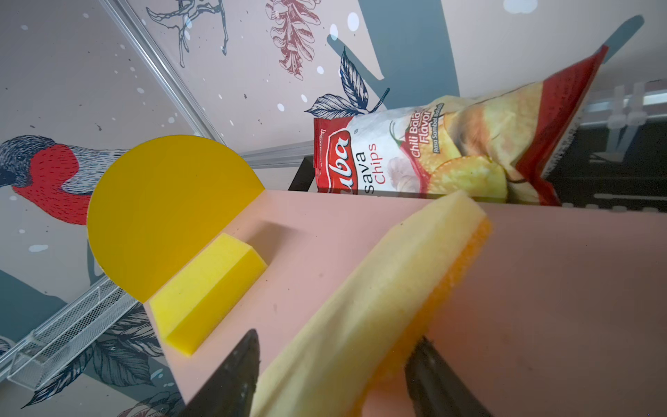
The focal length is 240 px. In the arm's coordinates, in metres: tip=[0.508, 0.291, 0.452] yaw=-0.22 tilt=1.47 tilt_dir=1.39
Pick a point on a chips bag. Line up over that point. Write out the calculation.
Chips bag: pixel (487, 146)
Where the gripper would land: (335, 347)
Offset right in the picture ≈ 0.116 m
Offset up in the picture ≈ 0.105 m
Picture right, in the arm's axes = (cos(yaw), sin(yaw)) = (cos(-0.22), sin(-0.22)) = (0.976, -0.218)
Picture up, in the arm's axes = (-sin(yaw), cos(yaw)) = (0.218, 0.976)
Move = offset right × picture right + offset up × picture up = 0.116 × (0.976, -0.218) + 0.105 × (0.218, 0.976) = (0.136, 0.077) m
Goal = tip + move = (0.508, 0.291) + (0.136, 0.077) = (0.644, 0.368) m
Distance to move = √(0.136² + 0.077²) = 0.156 m
Lined up before the move (within 0.02 m)? 0.156 ≥ 0.02, so no
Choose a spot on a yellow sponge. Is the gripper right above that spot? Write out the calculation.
Yellow sponge: pixel (191, 304)
Where the gripper would land: (335, 347)
Offset right in the picture ≈ -0.125 m
Offset up in the picture ≈ 0.062 m
Picture right, in the arm's axes = (cos(yaw), sin(yaw)) = (cos(-0.22), sin(-0.22)) = (0.976, -0.218)
Picture up, in the arm's axes = (-sin(yaw), cos(yaw)) = (0.218, 0.976)
Move = offset right × picture right + offset up × picture up = -0.125 × (0.976, -0.218) + 0.062 × (0.218, 0.976) = (-0.108, 0.088) m
Goal = tip + move = (0.508, 0.291) + (-0.108, 0.088) = (0.400, 0.379) m
Distance to move = √((-0.108)² + 0.088²) = 0.139 m
Lined up (within 0.02 m)? 0.139 ≥ 0.02, so no
